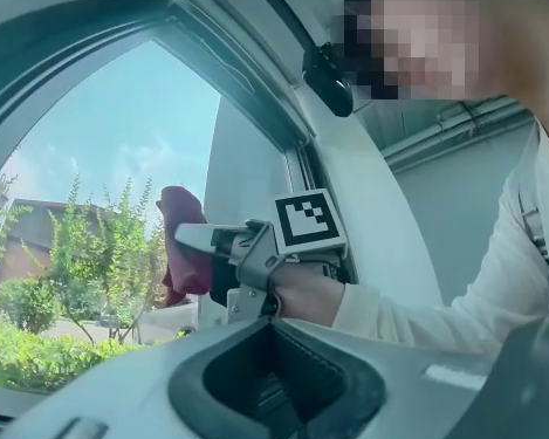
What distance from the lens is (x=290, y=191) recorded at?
2.272ft

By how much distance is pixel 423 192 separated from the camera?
1683mm

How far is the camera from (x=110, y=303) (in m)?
1.230

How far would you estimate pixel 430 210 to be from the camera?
1.585m

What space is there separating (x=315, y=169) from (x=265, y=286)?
0.630m

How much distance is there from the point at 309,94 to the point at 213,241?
113.6cm

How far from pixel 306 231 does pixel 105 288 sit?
2.099 meters

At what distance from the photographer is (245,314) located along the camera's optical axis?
0.505 ft

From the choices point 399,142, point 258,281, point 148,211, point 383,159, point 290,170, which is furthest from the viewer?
point 148,211

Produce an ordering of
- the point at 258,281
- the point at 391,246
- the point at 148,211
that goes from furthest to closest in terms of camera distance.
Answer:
1. the point at 148,211
2. the point at 391,246
3. the point at 258,281

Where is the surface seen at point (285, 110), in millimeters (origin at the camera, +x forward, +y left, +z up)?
(618, -42, 415)

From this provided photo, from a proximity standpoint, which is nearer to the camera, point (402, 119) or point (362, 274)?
point (362, 274)

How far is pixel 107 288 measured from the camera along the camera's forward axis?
4.096 feet

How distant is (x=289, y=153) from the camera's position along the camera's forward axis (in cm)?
75.1

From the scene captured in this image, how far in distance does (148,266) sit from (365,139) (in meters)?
2.436

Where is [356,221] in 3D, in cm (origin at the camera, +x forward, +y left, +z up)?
(56.7, -27.6, -0.6)

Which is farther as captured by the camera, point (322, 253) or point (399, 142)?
point (399, 142)

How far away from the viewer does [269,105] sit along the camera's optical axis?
1.900 ft

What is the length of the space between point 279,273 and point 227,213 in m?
0.913

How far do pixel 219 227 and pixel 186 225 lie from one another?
0.048 m

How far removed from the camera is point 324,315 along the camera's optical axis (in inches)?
6.18

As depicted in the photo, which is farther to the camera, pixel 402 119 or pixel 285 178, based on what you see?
pixel 402 119

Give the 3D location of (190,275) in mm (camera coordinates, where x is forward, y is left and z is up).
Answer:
(169, 89, -59)
